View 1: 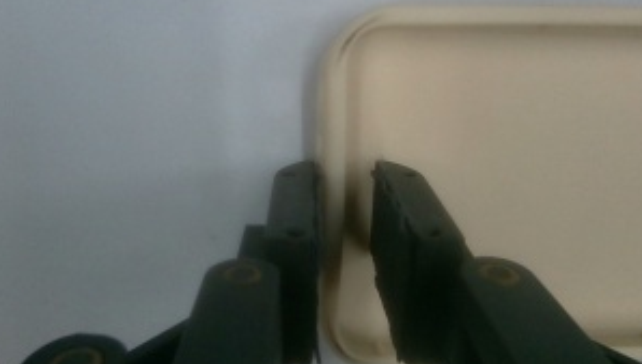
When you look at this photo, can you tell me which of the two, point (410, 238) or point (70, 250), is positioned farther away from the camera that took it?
point (70, 250)

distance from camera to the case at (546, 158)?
approximately 119 mm

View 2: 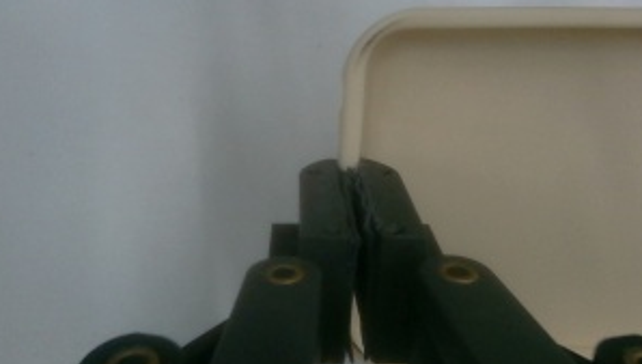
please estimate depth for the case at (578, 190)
approximately 115 mm

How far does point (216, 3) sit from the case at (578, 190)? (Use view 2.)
approximately 163 mm

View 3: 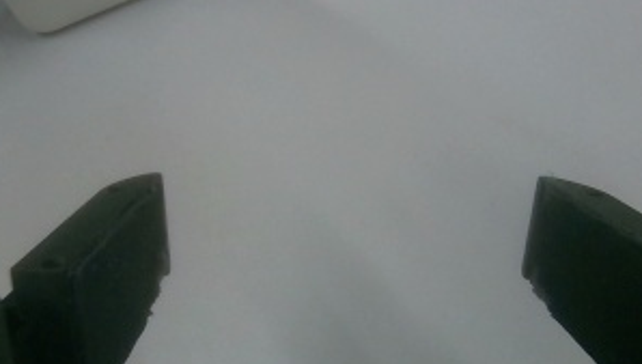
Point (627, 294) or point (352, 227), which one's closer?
point (627, 294)

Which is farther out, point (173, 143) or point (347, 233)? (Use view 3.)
point (173, 143)

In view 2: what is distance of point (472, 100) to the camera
approximately 109 mm

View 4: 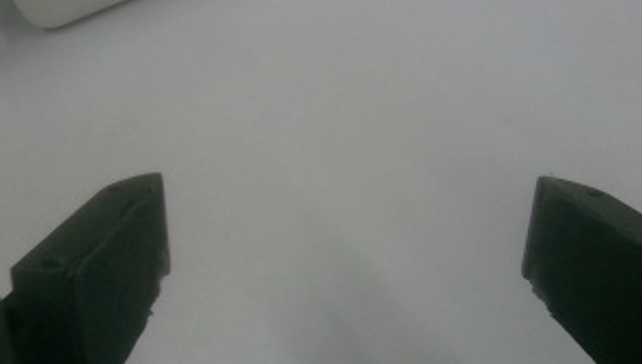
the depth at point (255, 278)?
approximately 192 mm

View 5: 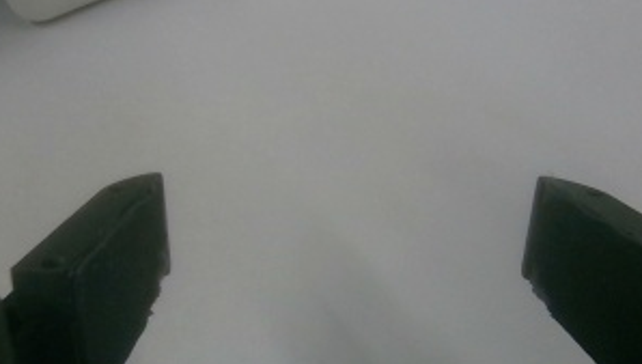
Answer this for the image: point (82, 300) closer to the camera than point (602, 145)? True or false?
true

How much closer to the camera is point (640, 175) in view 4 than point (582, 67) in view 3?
47 mm

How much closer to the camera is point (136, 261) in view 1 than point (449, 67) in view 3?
153 mm

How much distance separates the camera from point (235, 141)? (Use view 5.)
approximately 235 mm

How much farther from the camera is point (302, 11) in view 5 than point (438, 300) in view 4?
120 mm

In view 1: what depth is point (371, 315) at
approximately 115 mm

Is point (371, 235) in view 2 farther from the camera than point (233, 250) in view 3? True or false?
false

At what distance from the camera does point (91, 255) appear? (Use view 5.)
approximately 67 mm

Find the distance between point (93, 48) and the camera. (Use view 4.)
approximately 294 mm

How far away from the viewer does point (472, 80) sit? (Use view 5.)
approximately 254 mm

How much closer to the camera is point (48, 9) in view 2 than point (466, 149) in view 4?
42 mm

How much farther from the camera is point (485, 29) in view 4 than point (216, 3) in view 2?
79 mm

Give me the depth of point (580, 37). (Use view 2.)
approximately 102 mm

